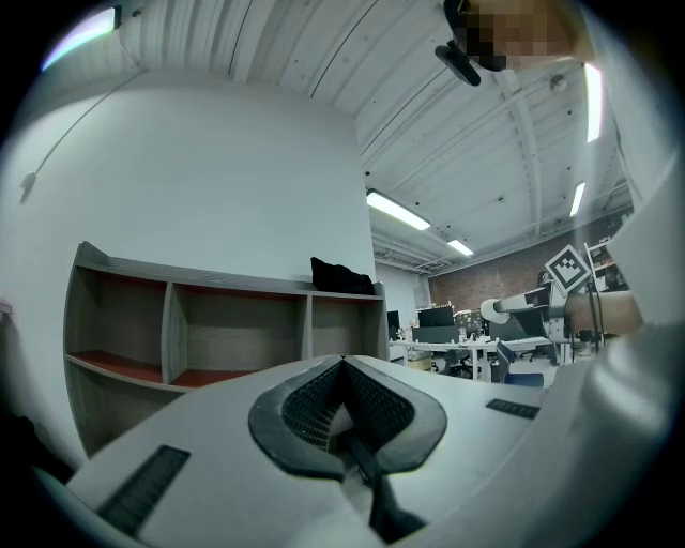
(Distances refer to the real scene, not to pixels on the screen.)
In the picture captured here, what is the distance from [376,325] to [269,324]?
339 millimetres

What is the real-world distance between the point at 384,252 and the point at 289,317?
12.342 feet

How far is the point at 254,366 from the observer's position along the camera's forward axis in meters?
0.37

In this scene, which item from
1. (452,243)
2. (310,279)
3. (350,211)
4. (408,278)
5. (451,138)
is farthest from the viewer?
(408,278)

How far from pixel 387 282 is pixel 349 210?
409.2 centimetres

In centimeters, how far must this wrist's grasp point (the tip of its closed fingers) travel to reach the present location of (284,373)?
5.2

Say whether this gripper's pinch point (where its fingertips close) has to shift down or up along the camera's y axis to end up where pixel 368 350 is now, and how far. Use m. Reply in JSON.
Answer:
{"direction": "down", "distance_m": 0.225}

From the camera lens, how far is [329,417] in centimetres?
8.5

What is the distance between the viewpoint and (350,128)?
3.410 ft

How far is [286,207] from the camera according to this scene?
1.796ft

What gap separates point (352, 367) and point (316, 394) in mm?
28

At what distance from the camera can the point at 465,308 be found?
423.4cm

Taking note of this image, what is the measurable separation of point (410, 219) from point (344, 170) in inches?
60.83

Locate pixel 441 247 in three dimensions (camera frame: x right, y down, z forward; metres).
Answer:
(2.588, -0.642, 3.801)

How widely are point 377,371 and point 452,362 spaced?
118.52 inches

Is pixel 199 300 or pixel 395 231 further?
pixel 395 231

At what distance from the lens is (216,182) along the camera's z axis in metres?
0.42

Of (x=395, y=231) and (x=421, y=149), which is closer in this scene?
(x=421, y=149)

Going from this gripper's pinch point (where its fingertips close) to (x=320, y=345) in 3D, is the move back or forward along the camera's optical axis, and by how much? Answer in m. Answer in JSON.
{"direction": "forward", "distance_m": 0.378}

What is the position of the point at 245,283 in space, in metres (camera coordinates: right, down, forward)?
(-0.266, 0.030, 0.401)

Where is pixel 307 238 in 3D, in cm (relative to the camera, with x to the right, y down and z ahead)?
(-12.6, -12.3, 56.3)

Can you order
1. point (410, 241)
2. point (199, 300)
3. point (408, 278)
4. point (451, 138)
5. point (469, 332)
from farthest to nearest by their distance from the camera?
point (408, 278) > point (410, 241) > point (469, 332) > point (451, 138) > point (199, 300)

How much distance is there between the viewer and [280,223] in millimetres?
521

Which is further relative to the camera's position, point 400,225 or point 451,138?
point 400,225

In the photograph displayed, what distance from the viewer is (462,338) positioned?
1800 mm

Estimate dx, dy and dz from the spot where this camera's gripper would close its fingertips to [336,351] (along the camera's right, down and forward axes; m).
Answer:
(-0.029, 0.216, 0.400)

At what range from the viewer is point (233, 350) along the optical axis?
35.7 cm
